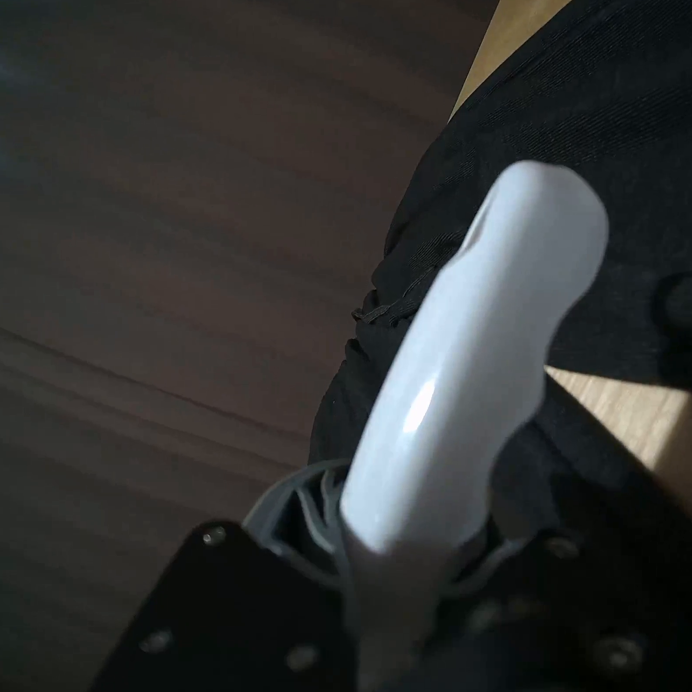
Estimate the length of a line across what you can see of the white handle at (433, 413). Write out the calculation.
Actual size ~ 2.6 cm
Endpoints: (381, 390), (502, 445)
Apparent size = sqrt((502 - 381)**2 + (445 - 390)**2) = 133 px
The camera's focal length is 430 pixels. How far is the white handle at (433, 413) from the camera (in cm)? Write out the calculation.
Depth = focal length * actual size / apparent size = 430 * 2.6 / 133 = 8.4 cm
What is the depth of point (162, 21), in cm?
89.5
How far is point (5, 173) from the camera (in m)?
0.942
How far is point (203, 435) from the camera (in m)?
1.158
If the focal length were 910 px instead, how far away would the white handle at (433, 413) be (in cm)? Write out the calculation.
Depth = focal length * actual size / apparent size = 910 * 2.6 / 133 = 17.8 cm
